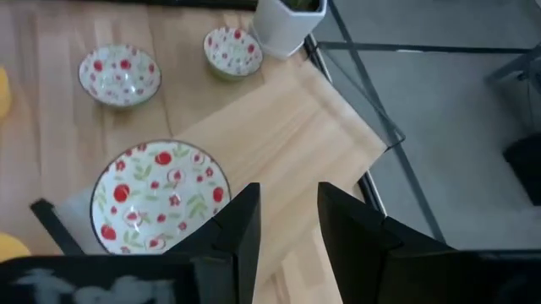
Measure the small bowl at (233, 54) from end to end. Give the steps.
True size ≈ 11.3 cm
Edge pixels: (220, 28), (244, 76)
Apparent size = √((244 - 220)² + (76 - 28)²) = 54 px
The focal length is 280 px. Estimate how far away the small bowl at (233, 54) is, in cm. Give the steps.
Depth = focal length × true size / apparent size = 280 × 11.3 / 54 = 58.6 cm
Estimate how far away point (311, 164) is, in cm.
38.7
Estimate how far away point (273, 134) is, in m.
0.385
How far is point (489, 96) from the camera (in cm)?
249.5
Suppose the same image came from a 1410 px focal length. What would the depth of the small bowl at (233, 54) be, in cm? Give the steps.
Depth = focal length × true size / apparent size = 1410 × 11.3 / 54 = 295.1 cm
